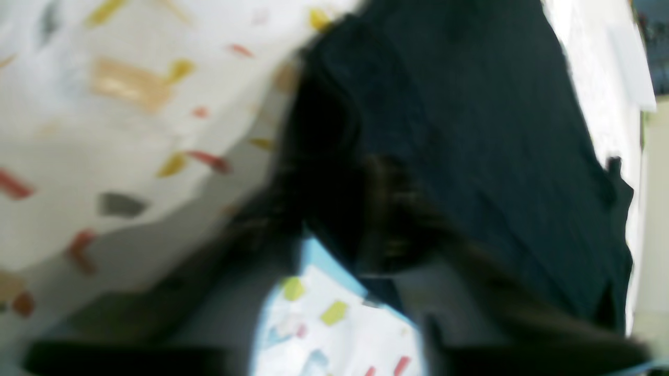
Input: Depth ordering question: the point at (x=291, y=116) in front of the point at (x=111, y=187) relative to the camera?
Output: no
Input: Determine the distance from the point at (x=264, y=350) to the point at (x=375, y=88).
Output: approx 12.1 cm
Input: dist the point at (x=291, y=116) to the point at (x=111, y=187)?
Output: Approximately 6.1 cm.
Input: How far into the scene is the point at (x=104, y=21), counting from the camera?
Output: Around 8.0 cm.
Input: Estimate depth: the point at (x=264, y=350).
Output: Depth: 10.5 cm.
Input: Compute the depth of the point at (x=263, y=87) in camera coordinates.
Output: The camera is 10.7 cm from the point at (x=263, y=87).
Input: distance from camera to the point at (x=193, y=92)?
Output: Somewhere near 9.3 cm.
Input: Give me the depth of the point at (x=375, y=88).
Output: Roughly 13.5 cm from the viewpoint.
